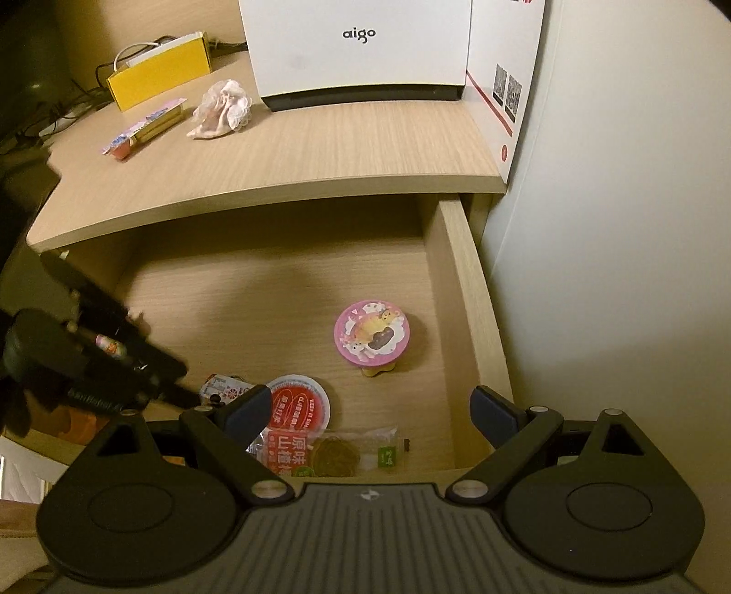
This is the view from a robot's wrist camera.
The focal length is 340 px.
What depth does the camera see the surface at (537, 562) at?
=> roughly 3.5 centimetres
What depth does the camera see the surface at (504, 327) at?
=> roughly 27.0 centimetres
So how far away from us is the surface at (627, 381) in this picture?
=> roughly 11.2 centimetres
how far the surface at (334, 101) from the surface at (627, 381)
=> roughly 34.1 centimetres
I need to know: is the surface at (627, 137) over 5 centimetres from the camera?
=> yes
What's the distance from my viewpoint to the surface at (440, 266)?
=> roughly 27.6 centimetres
